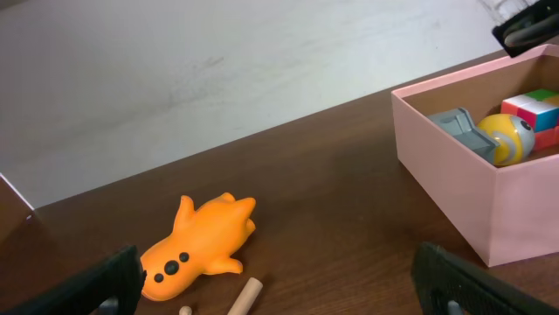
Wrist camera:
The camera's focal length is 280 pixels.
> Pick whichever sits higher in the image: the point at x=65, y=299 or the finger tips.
the finger tips
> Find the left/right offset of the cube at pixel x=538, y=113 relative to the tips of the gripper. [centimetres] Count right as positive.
28.6
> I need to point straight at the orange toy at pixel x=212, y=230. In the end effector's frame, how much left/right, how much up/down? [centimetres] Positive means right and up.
-7.4, -13.5
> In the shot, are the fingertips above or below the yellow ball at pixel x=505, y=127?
below
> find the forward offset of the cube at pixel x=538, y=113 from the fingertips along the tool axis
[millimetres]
231
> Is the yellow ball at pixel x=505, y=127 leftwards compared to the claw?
no
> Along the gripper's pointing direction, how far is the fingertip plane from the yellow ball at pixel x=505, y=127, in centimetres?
21.8
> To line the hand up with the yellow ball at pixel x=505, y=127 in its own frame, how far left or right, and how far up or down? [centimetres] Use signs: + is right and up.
24.4, -3.2
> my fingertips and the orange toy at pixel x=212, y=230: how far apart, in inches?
9.1
